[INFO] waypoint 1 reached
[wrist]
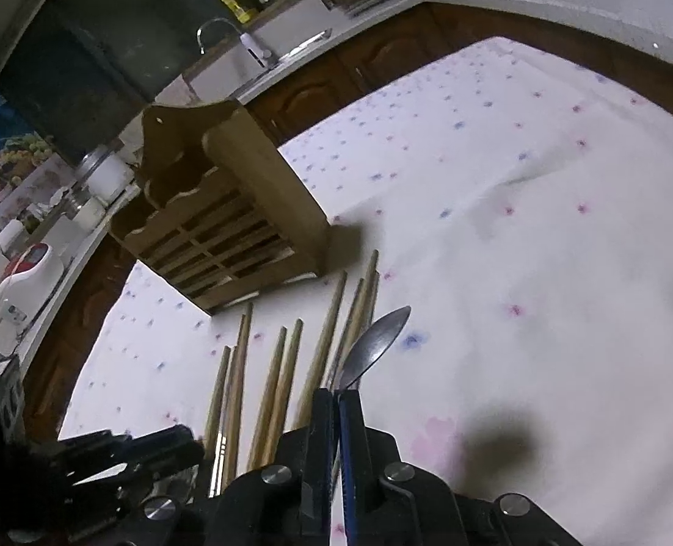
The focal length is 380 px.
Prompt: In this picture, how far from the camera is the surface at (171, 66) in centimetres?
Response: 170.5 centimeters

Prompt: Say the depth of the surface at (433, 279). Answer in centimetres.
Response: 22.3 centimeters

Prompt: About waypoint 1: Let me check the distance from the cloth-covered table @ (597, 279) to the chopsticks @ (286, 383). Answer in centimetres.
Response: 19.5 centimeters

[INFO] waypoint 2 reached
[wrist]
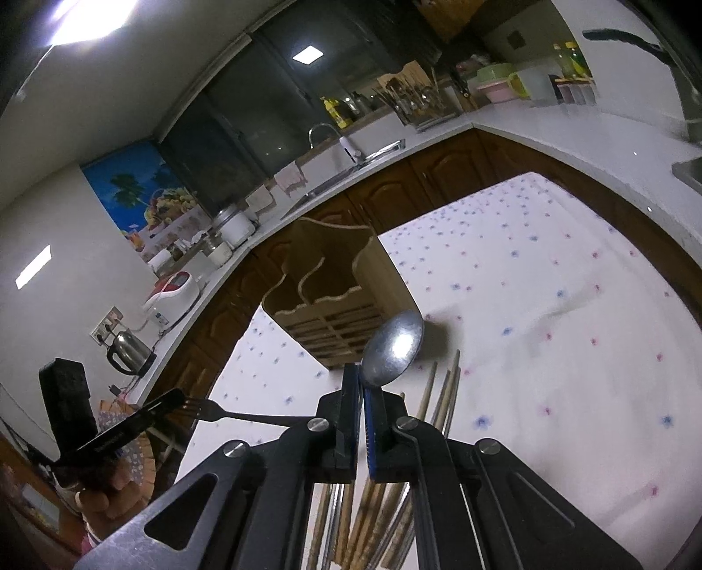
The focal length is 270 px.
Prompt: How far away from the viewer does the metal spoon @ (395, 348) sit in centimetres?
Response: 10.5 centimeters

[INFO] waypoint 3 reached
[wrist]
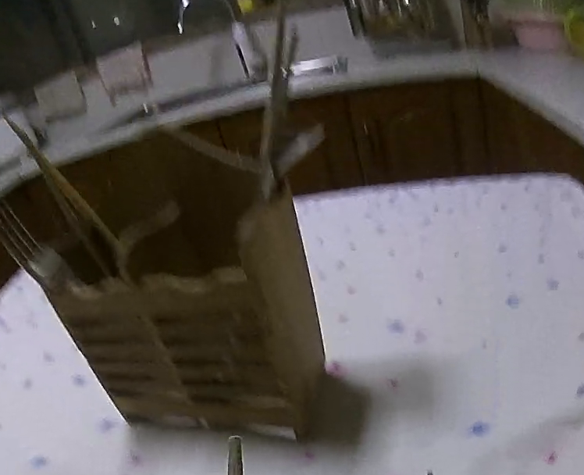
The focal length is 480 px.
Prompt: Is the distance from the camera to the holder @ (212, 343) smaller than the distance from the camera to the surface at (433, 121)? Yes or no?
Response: yes

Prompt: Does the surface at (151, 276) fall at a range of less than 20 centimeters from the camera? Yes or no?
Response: no

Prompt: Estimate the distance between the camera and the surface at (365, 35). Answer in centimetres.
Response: 150.3 centimeters

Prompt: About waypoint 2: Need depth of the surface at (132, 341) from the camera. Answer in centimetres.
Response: 91.2 centimeters

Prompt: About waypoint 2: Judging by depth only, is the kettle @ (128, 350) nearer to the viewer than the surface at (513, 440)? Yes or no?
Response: no

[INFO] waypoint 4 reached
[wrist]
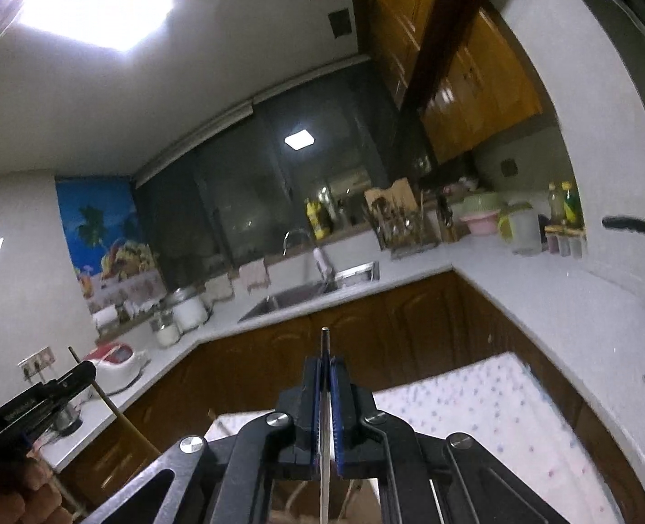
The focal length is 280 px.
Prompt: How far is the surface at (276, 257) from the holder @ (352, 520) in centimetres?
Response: 178.1 centimeters

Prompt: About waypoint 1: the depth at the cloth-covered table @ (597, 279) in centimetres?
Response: 15.6 centimeters

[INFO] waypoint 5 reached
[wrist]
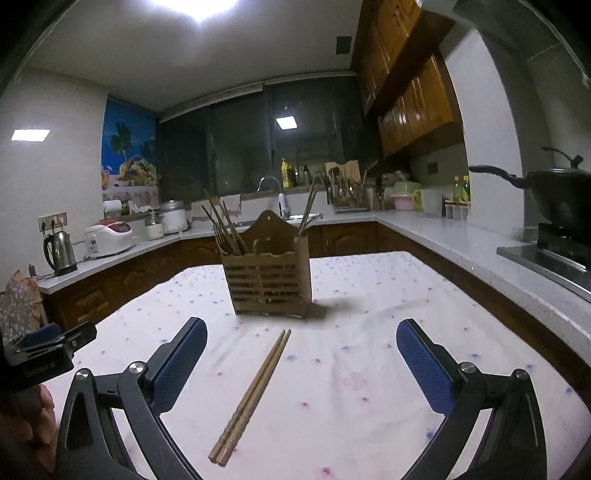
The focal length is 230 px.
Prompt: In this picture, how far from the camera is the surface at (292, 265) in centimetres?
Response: 36.3 centimeters

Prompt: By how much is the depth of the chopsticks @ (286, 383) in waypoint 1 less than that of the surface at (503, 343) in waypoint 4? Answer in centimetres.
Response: 44.2 centimeters

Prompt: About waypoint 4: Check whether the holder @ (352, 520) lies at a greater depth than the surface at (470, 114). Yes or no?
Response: no

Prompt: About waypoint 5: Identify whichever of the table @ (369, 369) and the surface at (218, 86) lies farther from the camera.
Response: the surface at (218, 86)

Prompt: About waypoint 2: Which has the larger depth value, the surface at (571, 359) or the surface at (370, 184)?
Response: the surface at (370, 184)

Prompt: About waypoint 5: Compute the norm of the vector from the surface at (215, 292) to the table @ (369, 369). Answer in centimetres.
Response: 42.5 centimeters

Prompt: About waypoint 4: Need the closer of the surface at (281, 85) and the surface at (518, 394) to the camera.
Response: the surface at (518, 394)

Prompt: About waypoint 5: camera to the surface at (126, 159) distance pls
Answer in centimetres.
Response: 158.6 centimeters

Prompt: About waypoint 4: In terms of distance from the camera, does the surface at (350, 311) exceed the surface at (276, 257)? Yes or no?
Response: no

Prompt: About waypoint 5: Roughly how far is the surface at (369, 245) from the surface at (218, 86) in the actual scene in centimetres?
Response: 216.5 centimeters

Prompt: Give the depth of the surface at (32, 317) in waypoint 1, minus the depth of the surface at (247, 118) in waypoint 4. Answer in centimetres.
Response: -88.8 centimeters

